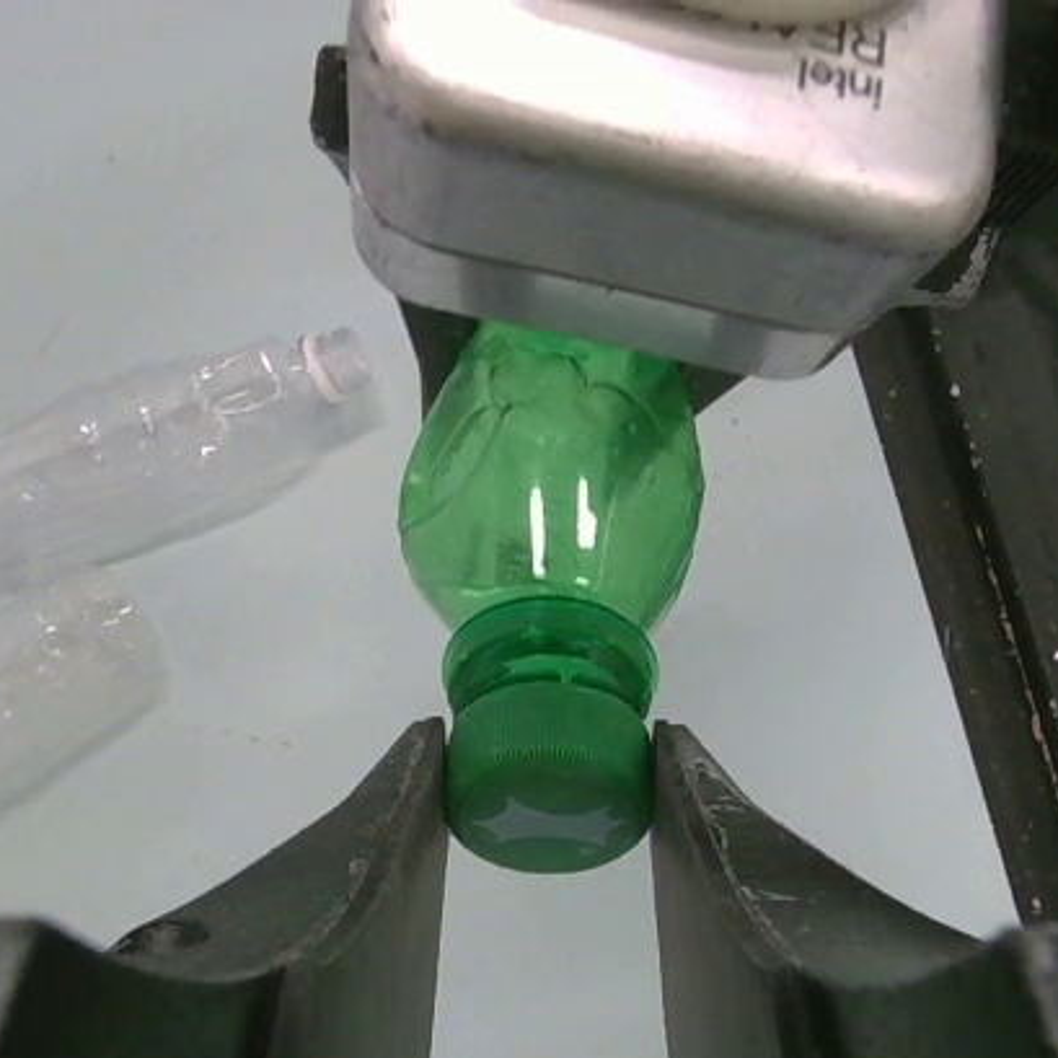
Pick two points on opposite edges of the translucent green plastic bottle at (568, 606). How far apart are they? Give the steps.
Real span: about 4.4 cm
Edges: (414, 582), (656, 621)
Span in the image = sqrt((656 - 414)^2 + (621 - 582)^2) = 245 px
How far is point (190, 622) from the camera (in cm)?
47.8
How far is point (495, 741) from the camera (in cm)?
13.5
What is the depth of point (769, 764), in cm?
40.7
